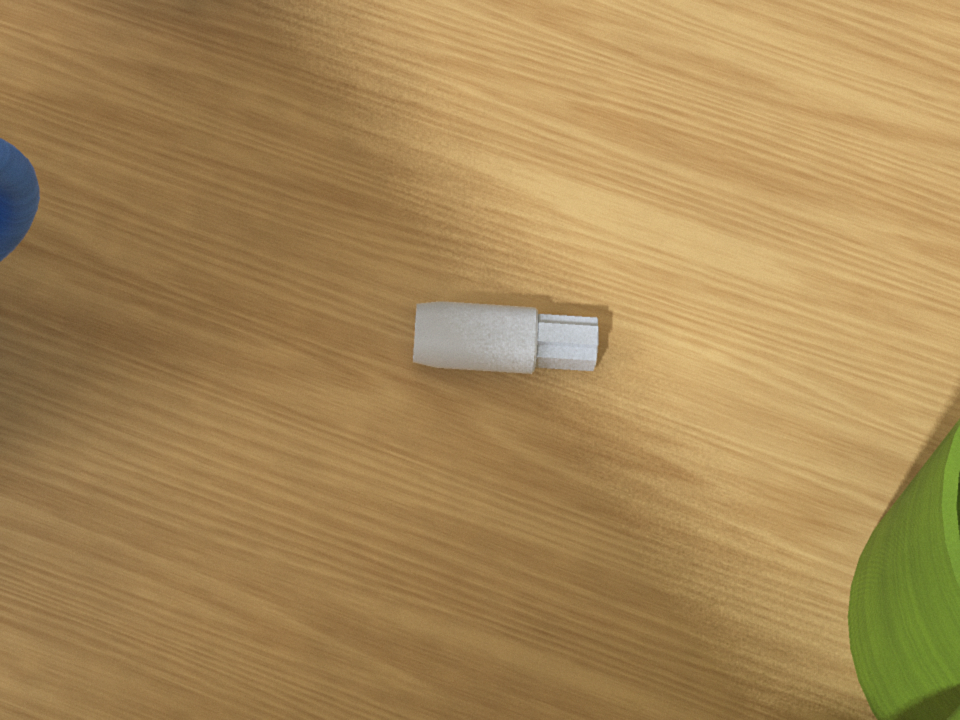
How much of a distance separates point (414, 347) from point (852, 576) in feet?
0.392

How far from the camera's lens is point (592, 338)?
48.8 centimetres

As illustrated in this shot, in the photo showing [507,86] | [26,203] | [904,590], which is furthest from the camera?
[507,86]

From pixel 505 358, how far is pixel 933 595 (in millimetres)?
126

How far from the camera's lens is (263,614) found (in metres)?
0.467

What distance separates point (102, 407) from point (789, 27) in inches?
8.30

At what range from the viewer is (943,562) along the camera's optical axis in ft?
1.313

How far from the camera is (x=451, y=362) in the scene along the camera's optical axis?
48.7 cm

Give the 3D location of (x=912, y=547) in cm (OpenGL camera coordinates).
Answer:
(9.1, -4.0, -42.1)

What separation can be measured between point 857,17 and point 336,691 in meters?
0.233

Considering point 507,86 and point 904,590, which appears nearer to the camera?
point 904,590

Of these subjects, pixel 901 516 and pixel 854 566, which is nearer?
pixel 901 516

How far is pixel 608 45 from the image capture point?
53.5 cm

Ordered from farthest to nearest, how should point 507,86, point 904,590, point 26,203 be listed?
1. point 507,86
2. point 26,203
3. point 904,590

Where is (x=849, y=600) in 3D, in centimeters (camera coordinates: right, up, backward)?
(8.9, -5.8, -47.7)

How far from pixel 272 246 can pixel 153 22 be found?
0.242 feet

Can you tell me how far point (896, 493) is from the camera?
489 millimetres

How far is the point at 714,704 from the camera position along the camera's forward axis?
1.526 ft

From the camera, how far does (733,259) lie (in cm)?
51.2

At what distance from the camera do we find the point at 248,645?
464 millimetres

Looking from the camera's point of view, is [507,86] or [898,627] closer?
[898,627]

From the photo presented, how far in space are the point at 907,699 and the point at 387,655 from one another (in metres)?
0.119

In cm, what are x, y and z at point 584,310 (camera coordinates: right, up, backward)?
(2.6, 1.3, -50.3)
